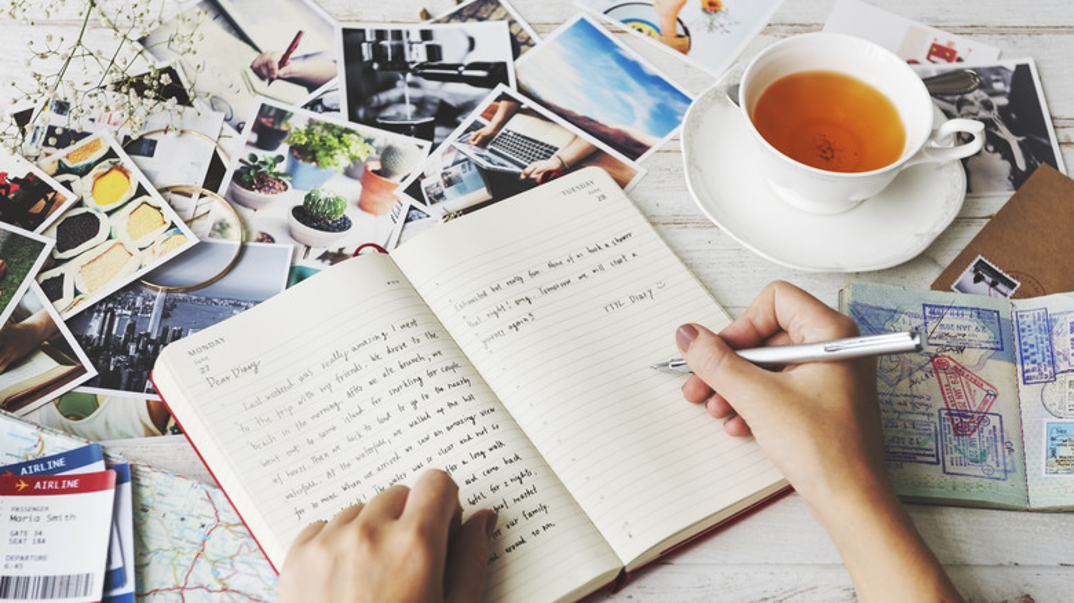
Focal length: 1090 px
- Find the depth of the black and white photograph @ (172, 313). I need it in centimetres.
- 56.2 centimetres
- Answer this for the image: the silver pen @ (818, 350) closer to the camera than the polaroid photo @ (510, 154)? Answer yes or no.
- yes
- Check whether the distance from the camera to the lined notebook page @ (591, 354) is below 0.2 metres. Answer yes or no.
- no
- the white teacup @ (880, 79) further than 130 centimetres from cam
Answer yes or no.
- no
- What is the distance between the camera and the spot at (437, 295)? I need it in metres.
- 0.543 metres
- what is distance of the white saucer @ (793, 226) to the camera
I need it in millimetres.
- 577 millimetres
